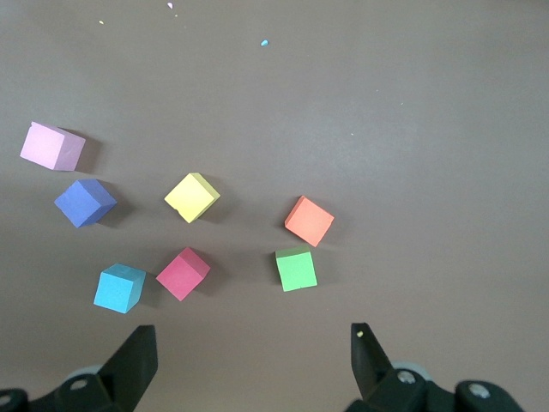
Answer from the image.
Q: To approach the blue block at (84, 202) from the side facing the pink block at (187, 269), do I come in from the right or left, in the camera view?
A: Right.
Q: If I put my fingers on the right side of the pink block at (187, 269), from the camera's view, are they between the pink block at (187, 269) and the blue block at (84, 202)?
A: No.
Q: Taking image rows numbered from the top, is the row of the blue block at (84, 202) minus the row of the pink block at (187, 269) positive or negative?
A: Negative.
